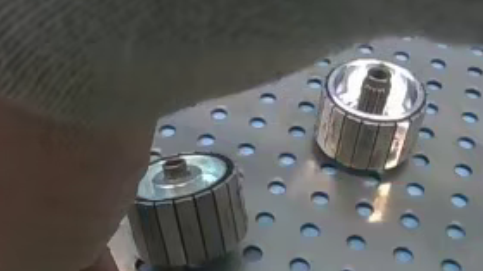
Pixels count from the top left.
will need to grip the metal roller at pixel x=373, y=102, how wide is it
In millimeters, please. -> 35 millimetres
